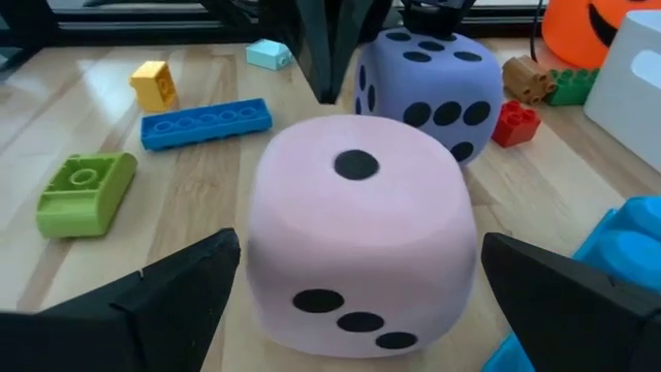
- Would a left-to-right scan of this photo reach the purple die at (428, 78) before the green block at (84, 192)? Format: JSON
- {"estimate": "no"}
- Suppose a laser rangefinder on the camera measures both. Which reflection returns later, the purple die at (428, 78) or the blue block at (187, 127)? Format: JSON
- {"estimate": "the blue block"}
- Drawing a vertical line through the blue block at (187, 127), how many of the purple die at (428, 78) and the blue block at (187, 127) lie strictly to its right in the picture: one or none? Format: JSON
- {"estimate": "one"}
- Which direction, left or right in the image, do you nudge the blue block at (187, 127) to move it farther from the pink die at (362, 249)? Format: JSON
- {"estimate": "left"}
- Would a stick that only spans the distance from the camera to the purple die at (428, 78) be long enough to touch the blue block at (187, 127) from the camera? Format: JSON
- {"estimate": "no"}
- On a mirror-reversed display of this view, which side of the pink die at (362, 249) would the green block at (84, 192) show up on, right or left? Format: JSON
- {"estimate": "right"}
